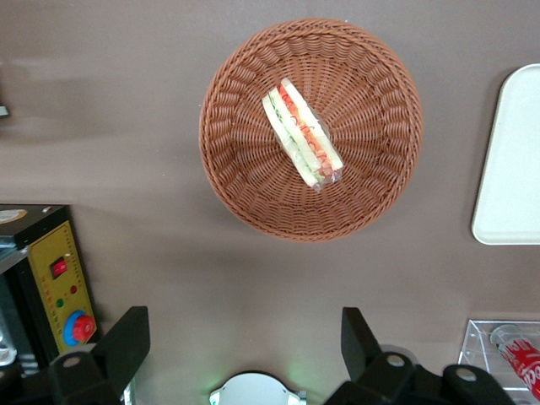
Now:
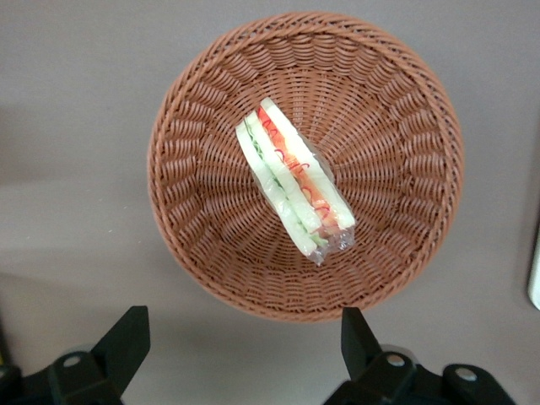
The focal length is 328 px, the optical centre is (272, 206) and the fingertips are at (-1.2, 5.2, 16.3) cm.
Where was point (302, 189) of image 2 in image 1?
[309, 143]
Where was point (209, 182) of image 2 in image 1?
[240, 139]
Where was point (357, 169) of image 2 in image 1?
[349, 131]
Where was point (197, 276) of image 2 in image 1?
[231, 206]
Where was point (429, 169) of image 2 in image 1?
[399, 133]
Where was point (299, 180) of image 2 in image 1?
[307, 137]
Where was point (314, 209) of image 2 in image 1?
[316, 156]
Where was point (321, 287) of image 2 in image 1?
[319, 218]
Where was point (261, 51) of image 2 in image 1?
[282, 44]
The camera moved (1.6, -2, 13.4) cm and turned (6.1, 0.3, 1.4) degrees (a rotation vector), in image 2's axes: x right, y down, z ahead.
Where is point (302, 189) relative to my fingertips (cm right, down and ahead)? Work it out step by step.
In image 1: (309, 143)
Lens distortion: small
With the camera's turn undone = (309, 143) rotated by (-6.1, -0.3, -1.4) degrees = (306, 178)
Parallax in y = 178 - 189 = -11 px
Pixels from centre = 178 - 206 = -28 px
Depth = (focal length × move down - pixels from centre × move ahead) / parallax = (328 × (-2) - (-28) × 13.4) / (-11) = (-656 - (-375.2)) / (-11) = -280.8 / (-11) = 25.5 cm
Right of the camera = (x - centre x) × depth / focal length = (302 - 272) × 25.5 / 328 = 2.3 cm
Down from the camera = (y - centre y) × depth / focal length = (189 - 206) × 25.5 / 328 = -1.3 cm
Offset = (right, down, depth) - fingertips = (2.3, -1.3, 25.5) - (-1.2, 5.2, 16.3) = (3.5, -6.5, 9.2) cm
Would the fingertips close on that exact spot? no
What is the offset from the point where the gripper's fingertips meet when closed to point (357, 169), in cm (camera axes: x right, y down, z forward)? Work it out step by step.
In image 1: (349, 131)
Lens distortion: small
With the camera's turn undone = (349, 131) rotated by (-6.1, -0.3, -1.4) degrees = (344, 165)
Parallax in x = 344 - 357 = -13 px
Pixels from centre = 344 - 272 = 72 px
Depth = (focal length × move right - pixels from centre × move ahead) / parallax = (328 × 1.6 - 72 × 13.4) / (-13) = (524.8 - 964.8) / (-13) = -440 / (-13) = 33.8 cm
Right of the camera = (x - centre x) × depth / focal length = (357 - 272) × 33.8 / 328 = 8.8 cm
Down from the camera = (y - centre y) × depth / focal length = (169 - 206) × 33.8 / 328 = -3.8 cm
Offset = (right, down, depth) - fingertips = (8.8, -3.8, 33.8) - (-1.2, 5.2, 16.3) = (10.0, -9.0, 17.5) cm
Would the fingertips close on that exact spot? no
